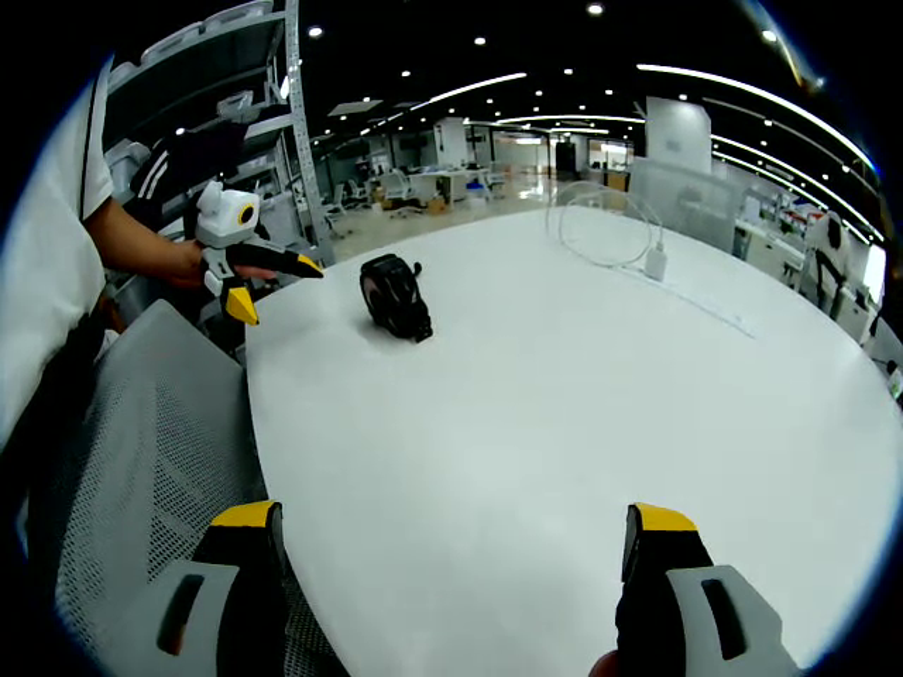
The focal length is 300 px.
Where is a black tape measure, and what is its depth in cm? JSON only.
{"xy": [390, 289], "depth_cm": 30.7}
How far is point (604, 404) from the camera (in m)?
0.23
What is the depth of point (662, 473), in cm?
16.9
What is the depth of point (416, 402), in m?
0.25
